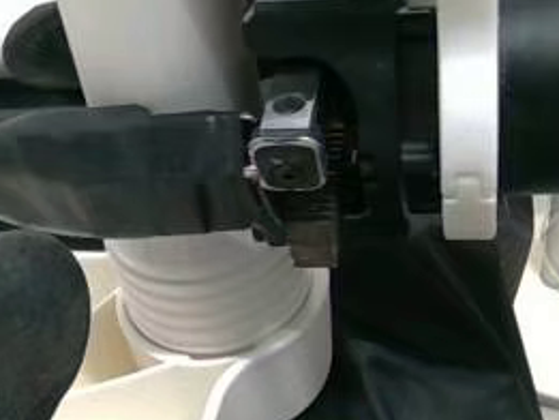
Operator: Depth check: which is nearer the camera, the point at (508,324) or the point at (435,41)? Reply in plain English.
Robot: Should be the point at (435,41).
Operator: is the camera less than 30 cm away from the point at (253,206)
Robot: Yes.
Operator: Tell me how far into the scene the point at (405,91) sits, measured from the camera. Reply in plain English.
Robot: It's roughly 15.5 cm from the lens.
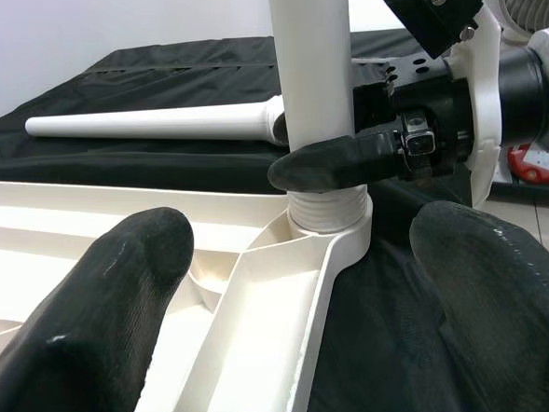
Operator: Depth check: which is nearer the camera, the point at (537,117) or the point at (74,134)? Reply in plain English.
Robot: Should be the point at (537,117).
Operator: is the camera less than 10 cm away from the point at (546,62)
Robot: No.
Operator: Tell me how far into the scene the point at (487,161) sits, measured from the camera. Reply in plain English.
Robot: It's roughly 17.9 cm from the lens.
